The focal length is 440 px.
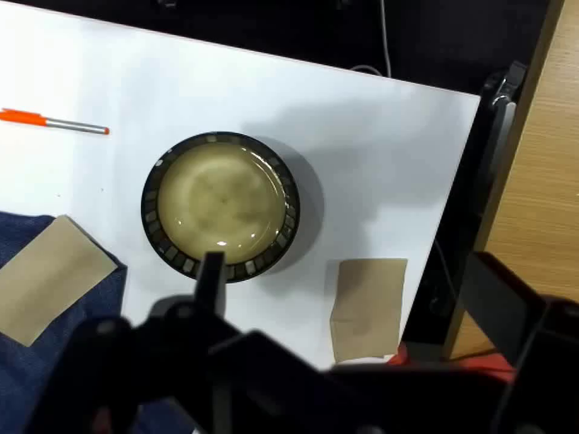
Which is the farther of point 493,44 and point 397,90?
point 493,44

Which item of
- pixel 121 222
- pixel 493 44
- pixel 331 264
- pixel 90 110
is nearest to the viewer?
pixel 90 110

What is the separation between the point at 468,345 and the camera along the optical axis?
62.0 cm

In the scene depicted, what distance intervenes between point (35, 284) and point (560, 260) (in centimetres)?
68.9

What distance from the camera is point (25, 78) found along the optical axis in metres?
0.52

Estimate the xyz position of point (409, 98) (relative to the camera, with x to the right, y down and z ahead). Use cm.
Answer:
(15.6, -15.5, 59.0)

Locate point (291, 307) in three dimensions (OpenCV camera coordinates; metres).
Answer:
(0.002, 0.139, 0.683)

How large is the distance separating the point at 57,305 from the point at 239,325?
10.48 inches

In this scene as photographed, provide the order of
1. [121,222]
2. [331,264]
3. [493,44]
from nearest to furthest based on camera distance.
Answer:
[121,222] < [331,264] < [493,44]

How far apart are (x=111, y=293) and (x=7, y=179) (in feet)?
0.68

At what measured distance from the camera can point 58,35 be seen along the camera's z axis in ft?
1.68

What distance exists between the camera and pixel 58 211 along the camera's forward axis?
585 millimetres

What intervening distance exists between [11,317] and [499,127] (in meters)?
1.37

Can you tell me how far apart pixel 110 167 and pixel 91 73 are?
0.390ft

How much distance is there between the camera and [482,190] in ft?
4.74

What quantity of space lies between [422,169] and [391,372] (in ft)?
1.85

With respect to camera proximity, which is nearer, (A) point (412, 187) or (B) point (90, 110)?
(B) point (90, 110)

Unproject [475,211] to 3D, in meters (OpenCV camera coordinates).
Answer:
(0.598, -0.018, 1.473)

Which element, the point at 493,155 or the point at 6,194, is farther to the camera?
the point at 493,155

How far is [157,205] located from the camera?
1.866 ft

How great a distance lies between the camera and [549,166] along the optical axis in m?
0.53

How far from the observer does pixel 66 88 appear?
20.98 inches

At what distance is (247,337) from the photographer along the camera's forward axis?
0.10 metres
